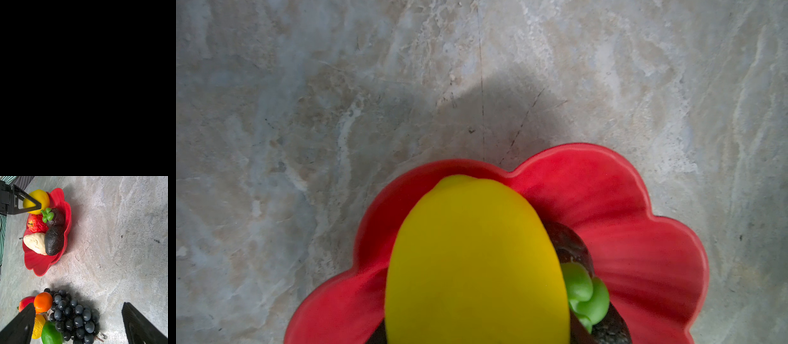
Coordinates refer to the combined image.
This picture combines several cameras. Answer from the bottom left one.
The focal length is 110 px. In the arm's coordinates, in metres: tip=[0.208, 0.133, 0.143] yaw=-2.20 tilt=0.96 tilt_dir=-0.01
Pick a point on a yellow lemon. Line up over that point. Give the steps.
Yellow lemon: at (40, 196)
Going straight down, the gripper lands at: (125, 292)
Gap right in the image ≈ -0.180 m
Gap up in the image ≈ 0.236 m
Image right, in the arm's axes = (cos(yaw), sin(yaw)) = (cos(-2.20), sin(-2.20)) = (-0.589, -0.808)
Image up, in the arm's axes = (-sin(yaw), cos(yaw)) = (0.808, -0.589)
Move = gap right × image right + gap up × image up = -0.180 × (-0.589, -0.808) + 0.236 × (0.808, -0.589) = (0.297, 0.006) m
Goal = tip + move = (0.208, 0.133) + (0.297, 0.006) = (0.505, 0.139) m
Distance to move = √(0.297² + 0.006²) = 0.297 m
Lined up to begin with (within 0.02 m)? 0.297 ≥ 0.02, so no
